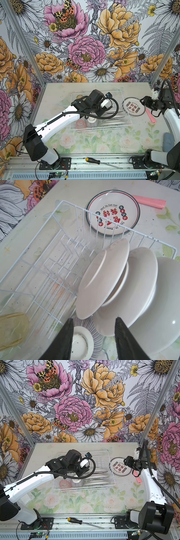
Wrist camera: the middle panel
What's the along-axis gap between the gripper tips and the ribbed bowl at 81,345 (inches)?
about 2.5 in
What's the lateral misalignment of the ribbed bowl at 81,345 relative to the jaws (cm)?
left: 2.7 cm
